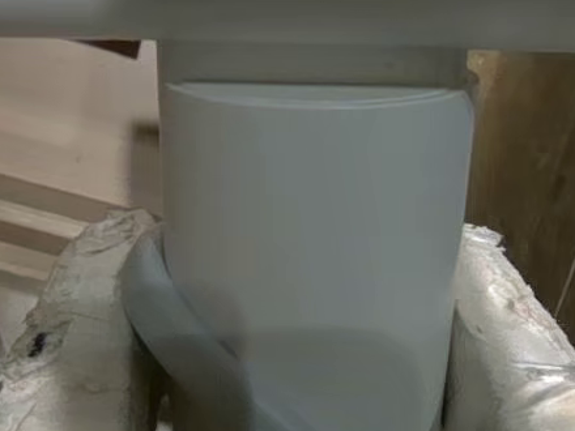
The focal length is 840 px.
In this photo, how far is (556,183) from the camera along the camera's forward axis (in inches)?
28.04

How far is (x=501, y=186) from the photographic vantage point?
81.7 cm

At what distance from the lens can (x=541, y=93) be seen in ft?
2.584

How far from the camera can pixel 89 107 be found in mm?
830

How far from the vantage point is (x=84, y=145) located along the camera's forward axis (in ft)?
2.737

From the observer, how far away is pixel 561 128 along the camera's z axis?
2.391ft

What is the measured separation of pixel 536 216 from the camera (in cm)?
73.2

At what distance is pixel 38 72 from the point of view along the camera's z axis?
0.819m

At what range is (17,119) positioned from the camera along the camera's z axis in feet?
2.700
